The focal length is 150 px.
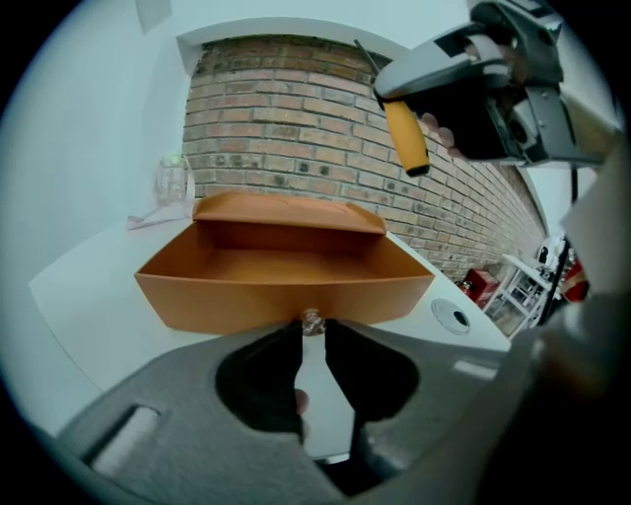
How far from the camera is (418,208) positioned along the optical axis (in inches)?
24.39

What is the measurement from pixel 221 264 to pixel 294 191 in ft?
1.473

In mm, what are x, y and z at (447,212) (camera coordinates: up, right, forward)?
(201, 721, 641)

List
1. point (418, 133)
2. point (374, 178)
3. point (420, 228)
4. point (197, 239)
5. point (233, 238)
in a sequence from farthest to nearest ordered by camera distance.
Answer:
point (420, 228) > point (374, 178) > point (233, 238) > point (197, 239) > point (418, 133)

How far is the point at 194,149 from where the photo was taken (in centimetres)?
42.0

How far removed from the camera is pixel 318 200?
0.289 metres

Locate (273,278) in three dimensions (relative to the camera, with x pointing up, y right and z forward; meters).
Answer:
(-0.035, -0.049, 0.173)

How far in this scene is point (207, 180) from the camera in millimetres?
483

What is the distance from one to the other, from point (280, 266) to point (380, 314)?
13.1cm

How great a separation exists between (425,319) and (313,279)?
148 millimetres

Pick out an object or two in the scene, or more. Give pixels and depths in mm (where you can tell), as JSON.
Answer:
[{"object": "drawer", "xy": [281, 267], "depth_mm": 192}, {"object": "small knob", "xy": [313, 319]}]

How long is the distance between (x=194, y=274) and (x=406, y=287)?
0.227 meters

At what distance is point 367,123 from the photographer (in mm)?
448

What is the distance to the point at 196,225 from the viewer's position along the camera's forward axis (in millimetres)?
143

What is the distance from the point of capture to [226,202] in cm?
19.3

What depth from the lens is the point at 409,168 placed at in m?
0.098

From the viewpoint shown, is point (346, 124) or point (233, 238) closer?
point (233, 238)

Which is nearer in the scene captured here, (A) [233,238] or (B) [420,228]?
(A) [233,238]
